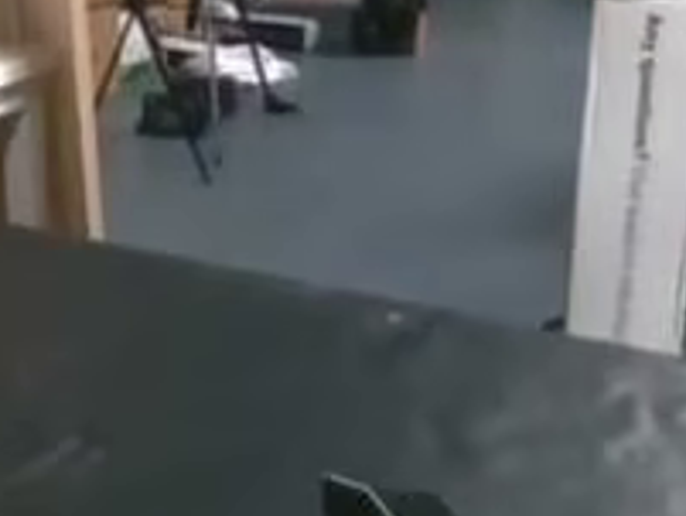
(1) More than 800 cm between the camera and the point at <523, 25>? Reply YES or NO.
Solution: NO
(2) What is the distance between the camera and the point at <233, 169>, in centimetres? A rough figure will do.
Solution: 367 cm.
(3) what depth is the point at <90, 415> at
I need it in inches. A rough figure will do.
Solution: The camera is 21 in from the point at <90, 415>.
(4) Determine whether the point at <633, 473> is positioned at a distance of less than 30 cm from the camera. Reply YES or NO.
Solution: NO
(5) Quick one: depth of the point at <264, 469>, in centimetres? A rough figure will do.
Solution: 50 cm or so.
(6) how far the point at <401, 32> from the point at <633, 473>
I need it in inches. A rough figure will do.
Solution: Around 198 in, point to point.
